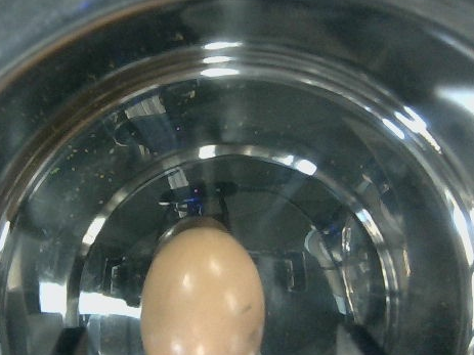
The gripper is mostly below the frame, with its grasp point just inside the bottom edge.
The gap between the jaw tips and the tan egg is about 0.8 inches.
